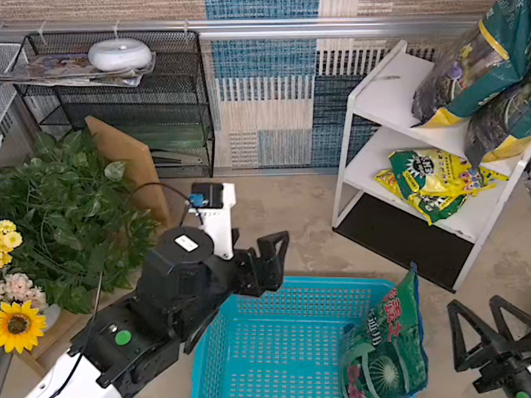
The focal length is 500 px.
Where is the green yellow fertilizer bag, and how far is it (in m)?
(436, 184), 0.898 m
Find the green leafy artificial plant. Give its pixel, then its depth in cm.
(71, 210), 82.7 cm
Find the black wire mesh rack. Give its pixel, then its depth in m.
(167, 111), 1.128 m
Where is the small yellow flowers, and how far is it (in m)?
(5, 235), 0.713 m
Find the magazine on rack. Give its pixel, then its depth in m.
(72, 68), 0.912 m
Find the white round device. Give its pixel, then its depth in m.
(117, 53), 0.904 m
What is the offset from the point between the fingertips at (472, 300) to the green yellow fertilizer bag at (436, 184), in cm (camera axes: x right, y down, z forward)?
4.2, -16.4, 27.6
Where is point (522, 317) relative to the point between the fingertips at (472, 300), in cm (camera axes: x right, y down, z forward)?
5.8, 1.9, -1.0
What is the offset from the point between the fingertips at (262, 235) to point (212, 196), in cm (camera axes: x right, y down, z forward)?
-5.4, -4.9, -12.0
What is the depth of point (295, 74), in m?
1.071
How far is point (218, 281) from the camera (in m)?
0.577
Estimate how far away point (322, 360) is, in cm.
92.7
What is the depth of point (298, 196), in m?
1.188
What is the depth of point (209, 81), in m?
1.071
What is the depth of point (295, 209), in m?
1.155
